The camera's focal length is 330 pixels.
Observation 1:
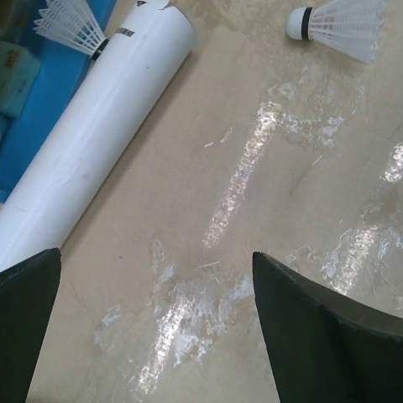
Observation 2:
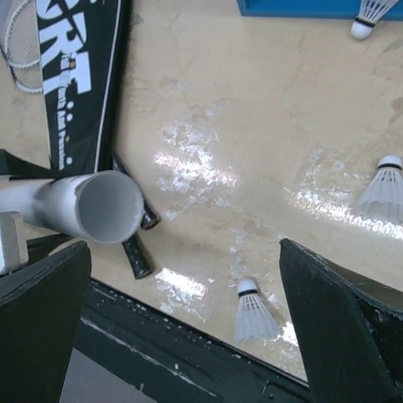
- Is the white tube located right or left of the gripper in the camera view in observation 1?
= left
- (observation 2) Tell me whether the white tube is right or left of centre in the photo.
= left
